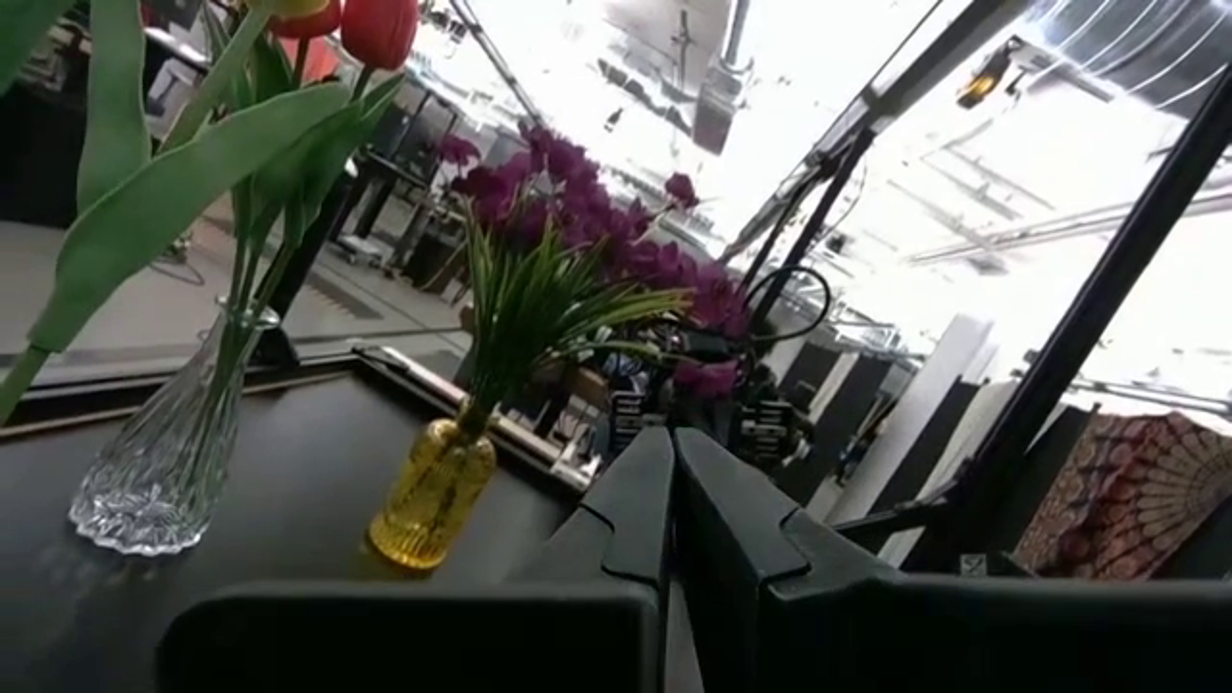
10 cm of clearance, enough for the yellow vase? yes
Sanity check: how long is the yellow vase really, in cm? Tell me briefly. The real-world length of the yellow vase comes to approximately 10.7 cm.
